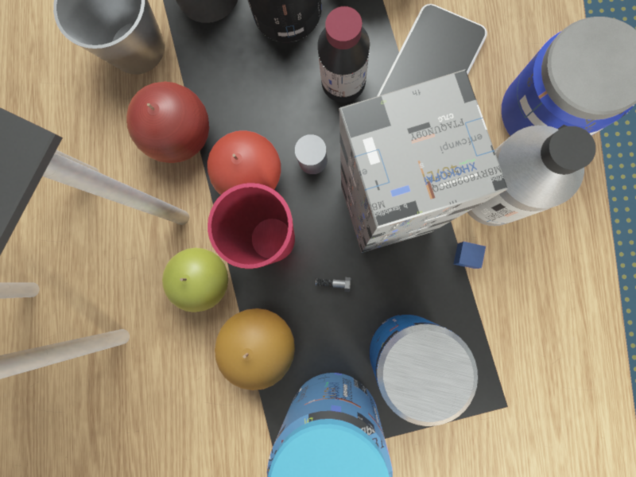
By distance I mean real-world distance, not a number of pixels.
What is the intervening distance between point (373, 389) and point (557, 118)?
0.969 ft

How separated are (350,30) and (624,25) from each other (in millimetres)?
217

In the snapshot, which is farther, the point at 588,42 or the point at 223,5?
the point at 223,5

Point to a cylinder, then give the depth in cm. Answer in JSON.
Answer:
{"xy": [311, 153], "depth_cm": 41.9}

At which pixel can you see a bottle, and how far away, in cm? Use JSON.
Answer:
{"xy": [343, 55], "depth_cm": 37.6}

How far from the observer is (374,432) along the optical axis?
0.979 ft

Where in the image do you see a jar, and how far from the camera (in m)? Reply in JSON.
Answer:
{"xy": [576, 79], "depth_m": 0.346}

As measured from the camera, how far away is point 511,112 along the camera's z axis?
1.377 ft

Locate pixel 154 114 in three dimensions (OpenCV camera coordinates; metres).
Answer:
(-0.148, -0.112, 0.395)

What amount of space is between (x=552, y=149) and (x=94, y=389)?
46.7cm

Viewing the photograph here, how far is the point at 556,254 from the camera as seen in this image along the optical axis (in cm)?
43.3

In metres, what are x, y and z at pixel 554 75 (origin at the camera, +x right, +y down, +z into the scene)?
(0.188, -0.130, 0.348)

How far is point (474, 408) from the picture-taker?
1.385ft

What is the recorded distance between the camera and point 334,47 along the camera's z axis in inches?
14.67

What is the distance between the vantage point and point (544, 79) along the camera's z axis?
35.8 centimetres

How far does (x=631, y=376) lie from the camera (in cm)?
124.0

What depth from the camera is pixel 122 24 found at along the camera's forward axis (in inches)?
18.78

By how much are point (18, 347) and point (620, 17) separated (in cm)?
172.2

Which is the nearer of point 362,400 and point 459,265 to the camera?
point 362,400

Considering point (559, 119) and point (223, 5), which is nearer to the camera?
point (559, 119)
